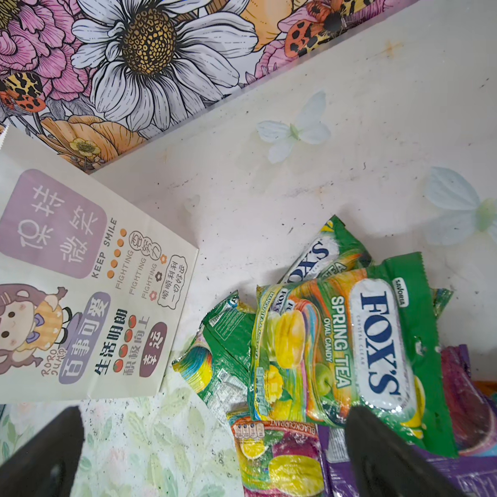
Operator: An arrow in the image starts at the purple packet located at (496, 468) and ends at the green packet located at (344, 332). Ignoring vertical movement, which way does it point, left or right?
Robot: Left.
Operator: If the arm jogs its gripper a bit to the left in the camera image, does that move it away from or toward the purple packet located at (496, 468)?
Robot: Away from.
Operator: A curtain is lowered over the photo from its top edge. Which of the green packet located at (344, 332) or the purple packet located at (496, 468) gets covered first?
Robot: The green packet.
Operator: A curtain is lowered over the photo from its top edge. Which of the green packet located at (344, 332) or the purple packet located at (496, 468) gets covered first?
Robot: The green packet.
